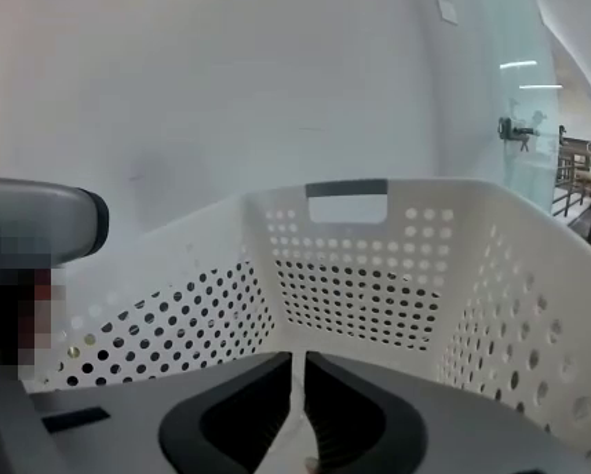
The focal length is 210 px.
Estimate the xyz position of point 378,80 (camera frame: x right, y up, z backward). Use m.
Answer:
(0.222, 0.433, -0.480)

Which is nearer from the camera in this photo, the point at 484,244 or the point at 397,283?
the point at 484,244

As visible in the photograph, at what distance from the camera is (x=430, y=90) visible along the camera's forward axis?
508 mm

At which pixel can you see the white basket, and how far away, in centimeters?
[361, 273], 21.0 centimeters

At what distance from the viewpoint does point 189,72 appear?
392 millimetres

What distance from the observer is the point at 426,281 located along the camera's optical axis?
0.579 feet

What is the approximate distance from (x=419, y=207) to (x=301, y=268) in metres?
0.146

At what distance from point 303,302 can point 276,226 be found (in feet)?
0.348

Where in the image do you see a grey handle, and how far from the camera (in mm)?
(347, 192), 190 mm

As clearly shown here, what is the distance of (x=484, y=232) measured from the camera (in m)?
0.127

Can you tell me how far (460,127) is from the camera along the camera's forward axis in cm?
56.3

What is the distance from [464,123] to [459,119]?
1.30 inches

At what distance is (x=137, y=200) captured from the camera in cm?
45.5

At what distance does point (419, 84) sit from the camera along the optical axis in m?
0.499

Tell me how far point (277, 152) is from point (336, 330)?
16.66 inches

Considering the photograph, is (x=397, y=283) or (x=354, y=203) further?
(x=354, y=203)

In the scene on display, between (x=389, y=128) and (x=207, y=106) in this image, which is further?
(x=389, y=128)

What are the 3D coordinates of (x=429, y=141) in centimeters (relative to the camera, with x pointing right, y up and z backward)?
(41.6, 30.8, -56.1)

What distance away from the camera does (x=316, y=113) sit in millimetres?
485
